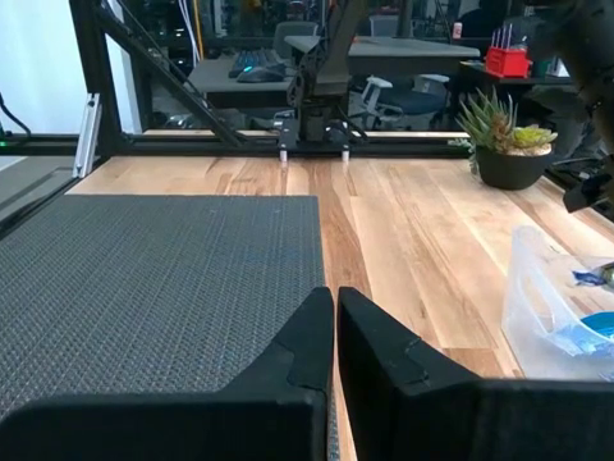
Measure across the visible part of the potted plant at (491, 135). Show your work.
Real span ≈ 14.7 cm
Edges: (462, 111), (540, 175)
Span in pixels = √((540 − 462)² + (175 − 111)²) = 101 px
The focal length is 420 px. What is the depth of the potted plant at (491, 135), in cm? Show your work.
Distance = focal length × real span / span in pixels = 420 × 14.7 / 101 = 61.1 cm
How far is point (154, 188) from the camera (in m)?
0.599
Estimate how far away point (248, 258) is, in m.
0.426
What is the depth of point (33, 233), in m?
0.471
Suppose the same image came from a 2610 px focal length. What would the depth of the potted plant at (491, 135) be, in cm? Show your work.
Distance = focal length × real span / span in pixels = 2610 × 14.7 / 101 = 379.9 cm
